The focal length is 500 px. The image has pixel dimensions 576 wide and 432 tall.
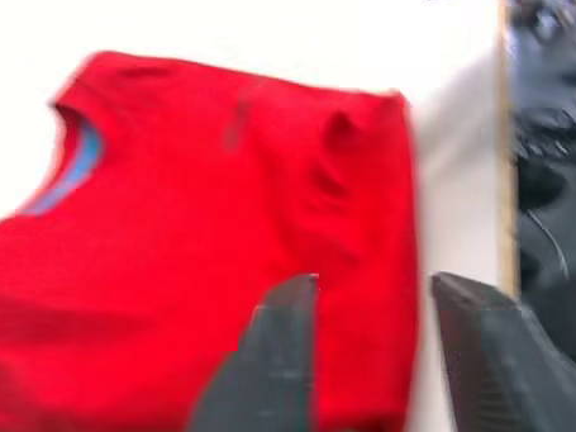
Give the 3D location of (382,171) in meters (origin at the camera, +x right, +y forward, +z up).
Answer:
(0.046, 0.242, 0.021)

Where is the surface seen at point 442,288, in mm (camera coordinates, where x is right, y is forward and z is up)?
(29, 90, -13)

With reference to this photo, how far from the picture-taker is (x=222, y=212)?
23.1cm

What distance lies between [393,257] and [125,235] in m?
0.116

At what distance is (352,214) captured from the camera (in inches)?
8.60

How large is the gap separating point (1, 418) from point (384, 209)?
16.6 cm

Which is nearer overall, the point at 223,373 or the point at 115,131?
the point at 223,373

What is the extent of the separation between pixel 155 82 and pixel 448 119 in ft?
0.597

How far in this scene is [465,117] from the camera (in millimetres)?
299

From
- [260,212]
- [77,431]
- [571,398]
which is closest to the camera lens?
[571,398]

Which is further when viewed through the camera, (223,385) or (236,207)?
(236,207)

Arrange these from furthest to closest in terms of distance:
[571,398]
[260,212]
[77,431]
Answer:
[260,212] → [77,431] → [571,398]

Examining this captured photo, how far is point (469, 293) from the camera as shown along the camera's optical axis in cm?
8.1

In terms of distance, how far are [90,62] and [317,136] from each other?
169mm

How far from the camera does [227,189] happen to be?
9.61 inches

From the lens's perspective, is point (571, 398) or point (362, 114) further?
point (362, 114)

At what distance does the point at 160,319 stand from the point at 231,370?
0.408 feet

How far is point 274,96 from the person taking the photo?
0.299 m

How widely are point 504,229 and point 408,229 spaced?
0.049m

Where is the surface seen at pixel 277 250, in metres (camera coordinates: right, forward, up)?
(-0.004, 0.209, -0.015)

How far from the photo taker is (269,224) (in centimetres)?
22.2

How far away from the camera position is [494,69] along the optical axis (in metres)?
0.340

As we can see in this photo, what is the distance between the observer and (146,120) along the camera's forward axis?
289 mm
